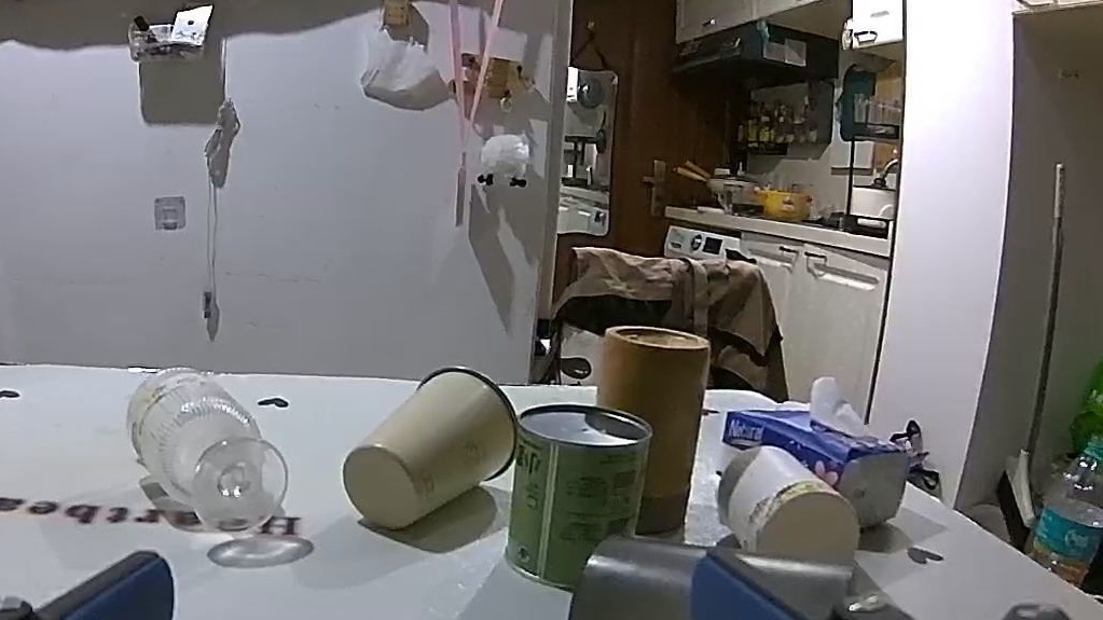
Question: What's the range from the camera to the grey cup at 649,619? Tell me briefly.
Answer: In this image, the depth of the grey cup at 649,619 is roughly 12.0in.

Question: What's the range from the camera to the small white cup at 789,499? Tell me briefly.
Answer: In this image, the depth of the small white cup at 789,499 is roughly 15.2in.

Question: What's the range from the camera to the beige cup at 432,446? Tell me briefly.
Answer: In this image, the depth of the beige cup at 432,446 is roughly 18.5in.

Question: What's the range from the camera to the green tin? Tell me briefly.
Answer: In this image, the depth of the green tin is roughly 15.7in.

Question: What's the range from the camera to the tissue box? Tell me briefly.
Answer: In this image, the depth of the tissue box is roughly 19.5in.

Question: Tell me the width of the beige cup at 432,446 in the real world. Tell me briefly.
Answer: Edge to edge, the beige cup at 432,446 spans 2.6in.

